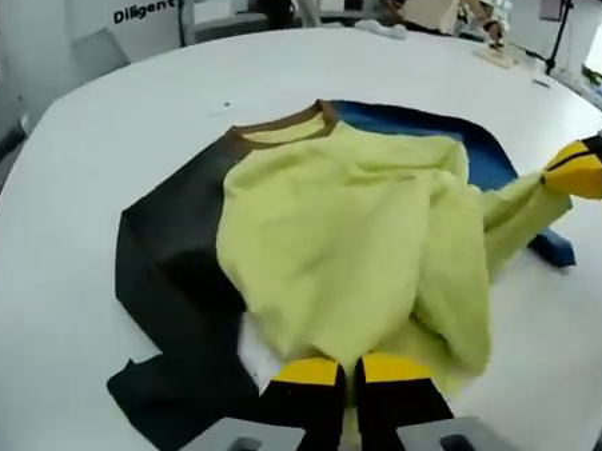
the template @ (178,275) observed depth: 19.1 cm
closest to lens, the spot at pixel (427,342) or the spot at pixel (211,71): the spot at pixel (427,342)
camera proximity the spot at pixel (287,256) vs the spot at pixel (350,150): the spot at pixel (287,256)
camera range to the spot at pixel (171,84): 48.1 cm
